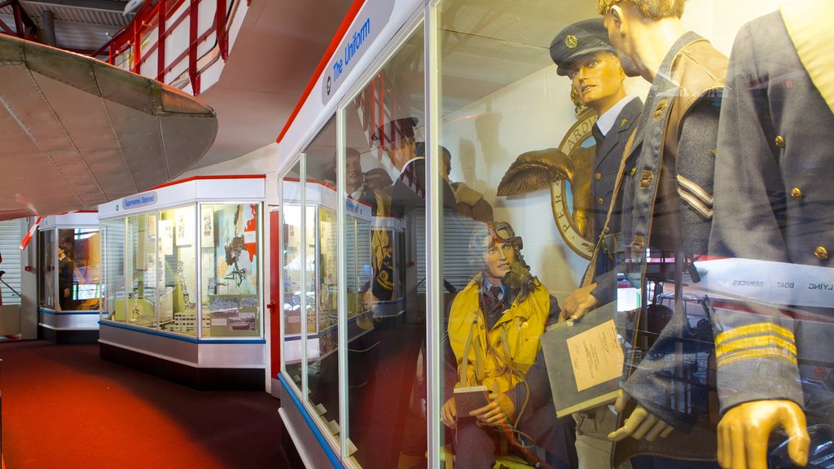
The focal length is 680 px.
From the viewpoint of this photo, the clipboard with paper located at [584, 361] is 224.6 centimeters away.
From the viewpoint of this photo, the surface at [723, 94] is 190.3 centimeters away.
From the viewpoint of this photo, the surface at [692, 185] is 195.6 centimeters away.
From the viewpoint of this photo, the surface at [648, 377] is 203.3 centimeters away.
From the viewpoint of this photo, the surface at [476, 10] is 261.3 centimeters away.
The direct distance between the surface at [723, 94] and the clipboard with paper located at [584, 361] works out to 93.1 centimeters.
